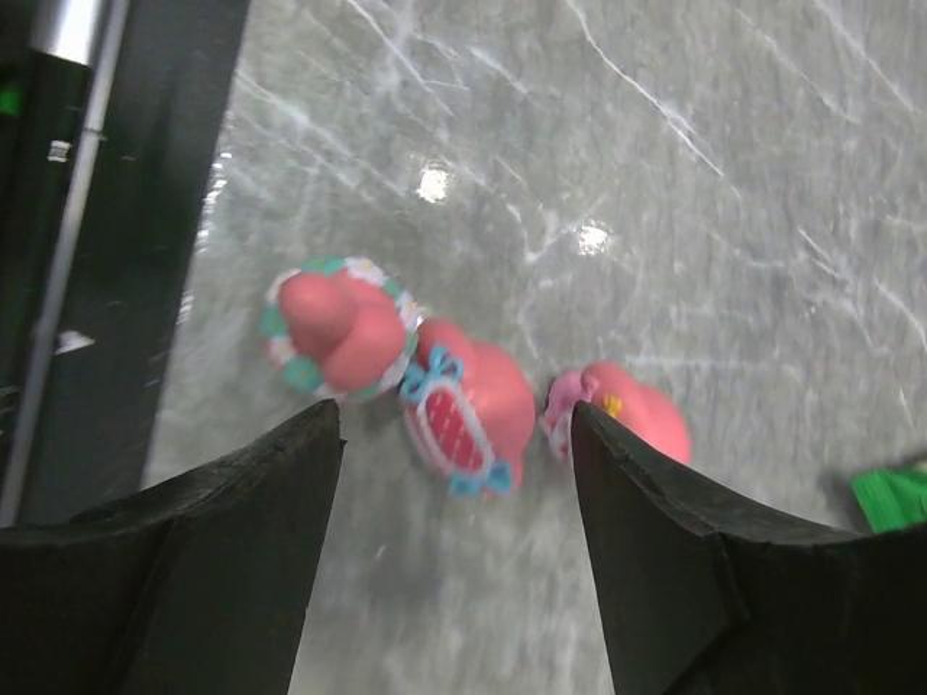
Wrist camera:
jaw tip to the pink rounded toy at x=465, y=391 distance:
13 mm
